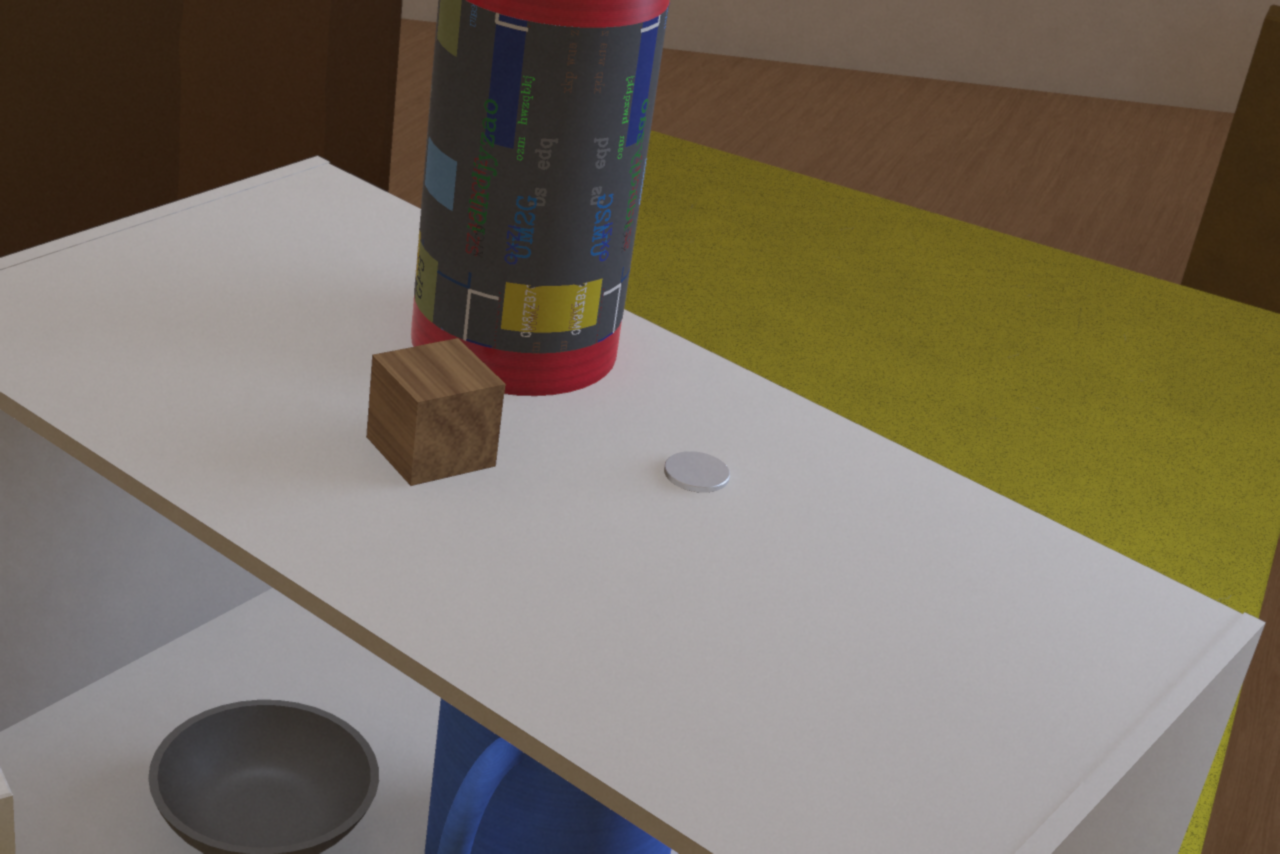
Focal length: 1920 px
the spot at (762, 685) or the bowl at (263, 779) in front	the spot at (762, 685)
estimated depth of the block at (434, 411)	21 inches
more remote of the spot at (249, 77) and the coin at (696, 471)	the spot at (249, 77)
